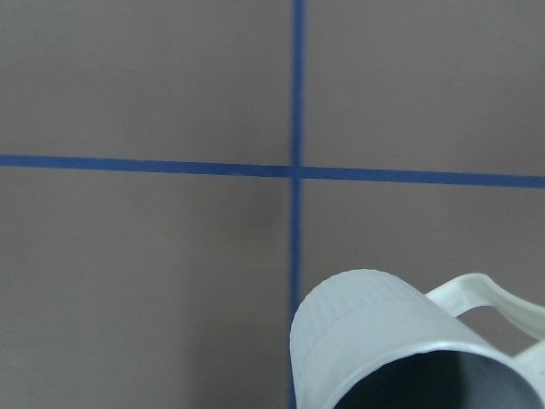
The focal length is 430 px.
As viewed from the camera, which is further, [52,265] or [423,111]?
[52,265]

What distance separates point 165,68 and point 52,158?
0.124m

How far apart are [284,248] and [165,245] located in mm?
102

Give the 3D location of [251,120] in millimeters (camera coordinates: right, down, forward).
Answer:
(-17, -70, 358)

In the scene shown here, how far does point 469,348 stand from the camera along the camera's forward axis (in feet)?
0.431

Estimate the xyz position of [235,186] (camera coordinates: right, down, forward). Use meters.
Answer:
(-0.031, -0.015, 0.359)

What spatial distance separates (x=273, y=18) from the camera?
35.5 cm

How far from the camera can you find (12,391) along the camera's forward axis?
37.6 cm

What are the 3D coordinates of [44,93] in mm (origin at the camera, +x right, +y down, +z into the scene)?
(-195, -95, 368)

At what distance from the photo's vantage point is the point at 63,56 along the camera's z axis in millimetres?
366

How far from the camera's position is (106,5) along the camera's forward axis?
363 millimetres

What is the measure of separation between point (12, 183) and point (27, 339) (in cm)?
13.6

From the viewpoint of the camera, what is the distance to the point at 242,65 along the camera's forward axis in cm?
35.7

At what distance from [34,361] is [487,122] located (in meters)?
0.433

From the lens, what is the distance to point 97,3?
1.193 feet

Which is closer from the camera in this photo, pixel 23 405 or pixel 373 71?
pixel 373 71

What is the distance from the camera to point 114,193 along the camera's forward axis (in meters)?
0.366

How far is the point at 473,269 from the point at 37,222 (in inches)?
14.56

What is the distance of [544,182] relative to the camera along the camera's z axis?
343 millimetres

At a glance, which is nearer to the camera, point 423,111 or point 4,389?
point 423,111

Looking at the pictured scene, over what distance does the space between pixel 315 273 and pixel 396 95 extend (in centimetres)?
16.1
